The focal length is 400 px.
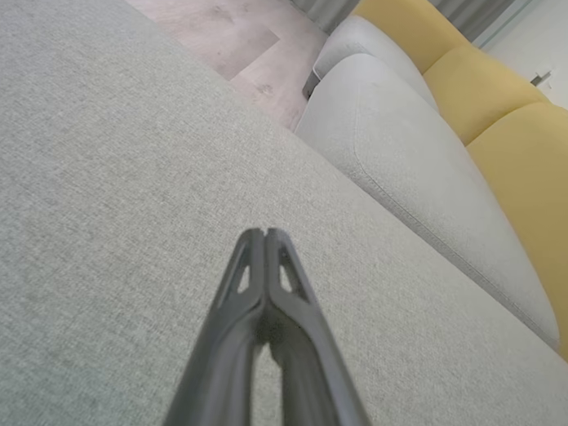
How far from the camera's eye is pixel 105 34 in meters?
0.297

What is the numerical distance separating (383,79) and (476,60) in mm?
1242

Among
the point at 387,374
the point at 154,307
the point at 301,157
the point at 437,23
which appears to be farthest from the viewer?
the point at 437,23

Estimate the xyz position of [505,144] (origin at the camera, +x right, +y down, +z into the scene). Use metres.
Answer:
(0.768, -0.241, 1.419)

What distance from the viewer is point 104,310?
15.2 cm

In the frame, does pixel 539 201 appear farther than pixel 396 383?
Yes

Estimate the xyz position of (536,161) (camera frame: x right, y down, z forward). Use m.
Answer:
(0.754, -0.153, 1.222)

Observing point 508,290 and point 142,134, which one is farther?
point 508,290

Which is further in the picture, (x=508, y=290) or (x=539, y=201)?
(x=539, y=201)

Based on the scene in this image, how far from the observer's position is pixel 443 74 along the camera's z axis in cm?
229.8

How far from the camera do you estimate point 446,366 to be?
0.280m

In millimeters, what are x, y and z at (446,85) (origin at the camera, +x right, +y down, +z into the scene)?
(868, -686, 2172)

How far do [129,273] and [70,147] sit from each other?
7.5 centimetres

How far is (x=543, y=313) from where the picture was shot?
0.725m

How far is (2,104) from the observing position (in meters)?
0.184

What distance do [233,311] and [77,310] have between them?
0.327 feet

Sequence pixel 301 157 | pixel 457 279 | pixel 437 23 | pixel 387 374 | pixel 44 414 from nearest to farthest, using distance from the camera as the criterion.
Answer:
pixel 44 414
pixel 387 374
pixel 301 157
pixel 457 279
pixel 437 23

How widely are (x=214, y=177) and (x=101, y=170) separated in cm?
7.3

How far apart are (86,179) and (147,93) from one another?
11.0 cm

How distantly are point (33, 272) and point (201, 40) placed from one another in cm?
146.9

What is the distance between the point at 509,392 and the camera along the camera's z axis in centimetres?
31.8

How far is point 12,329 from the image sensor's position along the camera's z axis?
0.129 metres

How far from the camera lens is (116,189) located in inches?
7.61
